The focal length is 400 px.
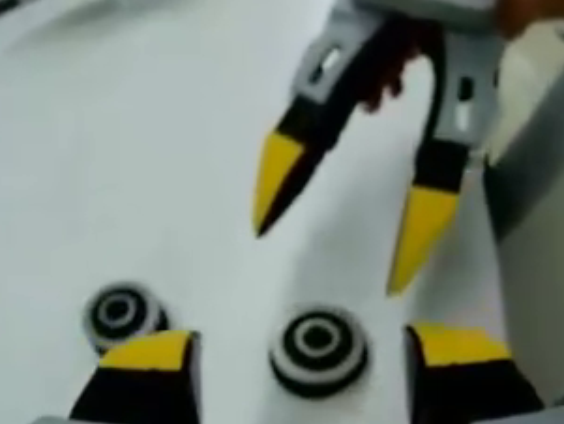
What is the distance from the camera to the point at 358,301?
0.671 feet

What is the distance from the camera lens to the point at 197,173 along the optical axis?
11.29 inches

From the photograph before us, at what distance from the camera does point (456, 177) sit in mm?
156

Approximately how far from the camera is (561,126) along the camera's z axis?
0.689 feet

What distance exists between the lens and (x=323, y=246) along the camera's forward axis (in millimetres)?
233

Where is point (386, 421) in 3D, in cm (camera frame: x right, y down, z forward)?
(4.5, 9.5, 15.6)

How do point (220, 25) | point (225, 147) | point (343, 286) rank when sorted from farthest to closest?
point (220, 25) > point (225, 147) > point (343, 286)

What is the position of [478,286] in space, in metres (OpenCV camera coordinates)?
(0.109, 0.045, 0.203)

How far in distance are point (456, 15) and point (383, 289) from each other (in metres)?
0.143

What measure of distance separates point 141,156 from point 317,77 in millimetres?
176

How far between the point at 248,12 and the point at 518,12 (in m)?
0.492

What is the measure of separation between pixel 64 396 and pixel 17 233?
5.42 inches

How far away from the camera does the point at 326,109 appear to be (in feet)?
0.594

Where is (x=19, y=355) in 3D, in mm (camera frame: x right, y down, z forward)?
(-144, 86, 178)

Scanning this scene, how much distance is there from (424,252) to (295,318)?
0.065m

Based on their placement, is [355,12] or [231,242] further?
[231,242]

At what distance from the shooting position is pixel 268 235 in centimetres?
24.1

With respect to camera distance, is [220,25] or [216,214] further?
[220,25]

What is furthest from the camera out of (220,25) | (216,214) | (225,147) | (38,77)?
(220,25)

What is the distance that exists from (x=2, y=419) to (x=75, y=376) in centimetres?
5.3

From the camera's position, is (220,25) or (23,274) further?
(220,25)

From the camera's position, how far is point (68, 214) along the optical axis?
10.22 inches

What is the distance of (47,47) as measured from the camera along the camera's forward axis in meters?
0.553
